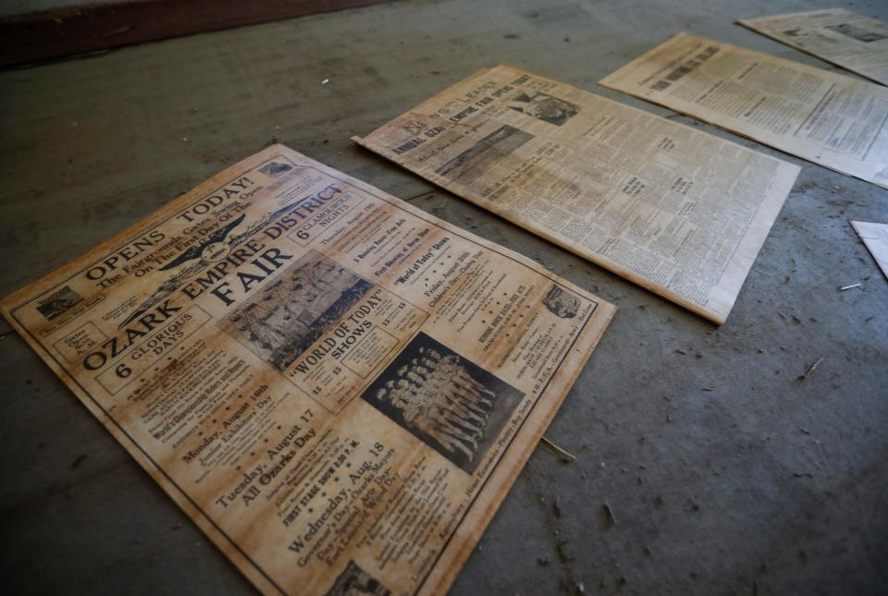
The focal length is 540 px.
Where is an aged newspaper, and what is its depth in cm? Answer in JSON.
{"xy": [598, 180], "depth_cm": 65.9}
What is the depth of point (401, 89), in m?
0.814
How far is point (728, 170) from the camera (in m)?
0.676
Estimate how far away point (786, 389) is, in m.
0.489
